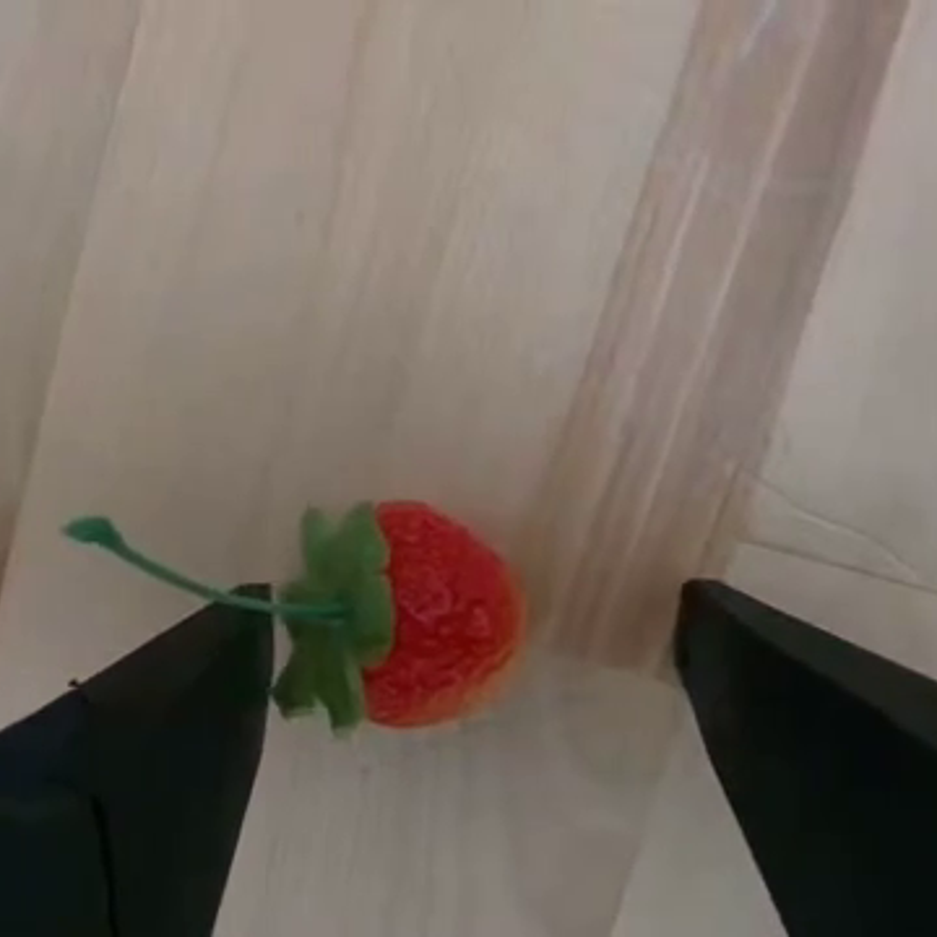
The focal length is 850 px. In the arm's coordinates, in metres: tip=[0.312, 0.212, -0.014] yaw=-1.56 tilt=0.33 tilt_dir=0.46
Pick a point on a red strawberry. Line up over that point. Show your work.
Red strawberry: at (430, 618)
Spot straight below the gripper: (476, 619)
Offset right in the picture ~ -0.004 m
Offset up in the picture ~ 0.004 m
Picture right, in the arm's axes = (cos(yaw), sin(yaw)) = (cos(-1.56), sin(-1.56)) = (0.011, -1.000)
Picture up, in the arm's axes = (-sin(yaw), cos(yaw)) = (1.000, 0.011)
Move = offset right * picture right + offset up * picture up = -0.004 * (0.011, -1.000) + 0.004 * (1.000, 0.011) = (0.004, 0.004) m
New position = tip + move = (0.312, 0.212) + (0.004, 0.004) = (0.316, 0.216) m
Distance to move = sqrt(0.004**2 + 0.004**2) = 0.006 m
Lined up before moving (within 0.02 m)? 0.006 < 0.02, so yes
